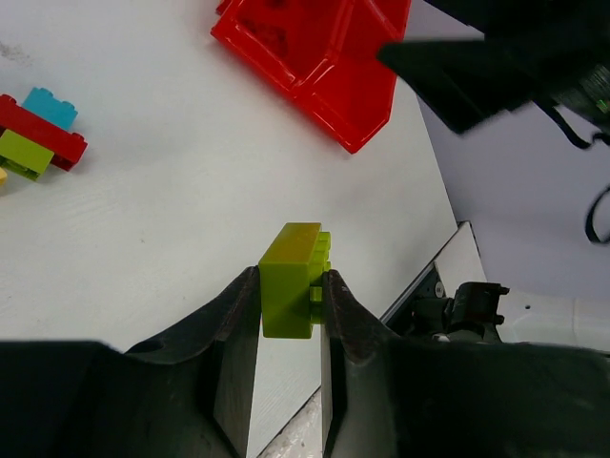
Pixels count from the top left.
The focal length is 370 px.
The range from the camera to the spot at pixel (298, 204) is 18.8 inches.
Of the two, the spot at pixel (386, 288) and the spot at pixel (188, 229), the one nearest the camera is the spot at pixel (188, 229).
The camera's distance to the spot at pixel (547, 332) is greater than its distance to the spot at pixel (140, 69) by 4.4 inches.
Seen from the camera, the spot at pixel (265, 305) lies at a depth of 5.5 inches.
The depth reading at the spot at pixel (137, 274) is 13.2 inches.
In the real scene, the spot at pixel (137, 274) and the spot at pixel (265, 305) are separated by 9.3 inches, point to point.
